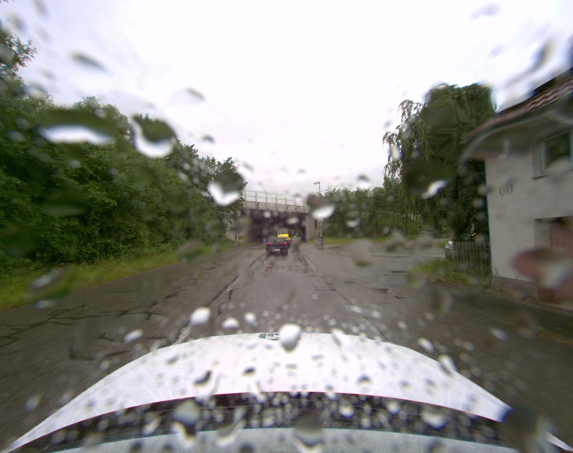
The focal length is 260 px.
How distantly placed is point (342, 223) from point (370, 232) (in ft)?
36.5

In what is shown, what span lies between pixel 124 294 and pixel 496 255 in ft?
33.3

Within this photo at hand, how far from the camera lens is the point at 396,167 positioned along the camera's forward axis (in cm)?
1035

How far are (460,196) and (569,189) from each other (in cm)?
305

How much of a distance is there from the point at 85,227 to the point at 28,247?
2.49 m

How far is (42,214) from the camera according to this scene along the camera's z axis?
30.8 feet

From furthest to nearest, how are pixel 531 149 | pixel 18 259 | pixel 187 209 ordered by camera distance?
1. pixel 187 209
2. pixel 18 259
3. pixel 531 149

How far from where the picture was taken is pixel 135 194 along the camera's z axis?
43.1 feet

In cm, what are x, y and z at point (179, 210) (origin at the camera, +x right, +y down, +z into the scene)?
(-926, -132, 2174)

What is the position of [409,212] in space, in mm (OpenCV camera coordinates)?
(4888, -537, 10542)

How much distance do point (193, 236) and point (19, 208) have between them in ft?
49.5

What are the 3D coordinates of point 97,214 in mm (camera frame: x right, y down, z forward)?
(-9142, -575, 12058)

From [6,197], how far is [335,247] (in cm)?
2443

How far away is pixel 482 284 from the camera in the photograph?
24.7ft

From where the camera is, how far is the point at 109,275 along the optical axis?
935 centimetres

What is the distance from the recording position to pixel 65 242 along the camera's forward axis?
10.4m

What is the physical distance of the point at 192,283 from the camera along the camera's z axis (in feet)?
26.9

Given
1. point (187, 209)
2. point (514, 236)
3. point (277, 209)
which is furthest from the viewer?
point (277, 209)

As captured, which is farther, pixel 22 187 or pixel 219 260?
pixel 219 260

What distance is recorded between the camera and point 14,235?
26.1 feet

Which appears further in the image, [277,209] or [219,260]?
[277,209]

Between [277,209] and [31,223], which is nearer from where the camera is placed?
[31,223]

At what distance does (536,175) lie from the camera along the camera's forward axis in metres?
6.17
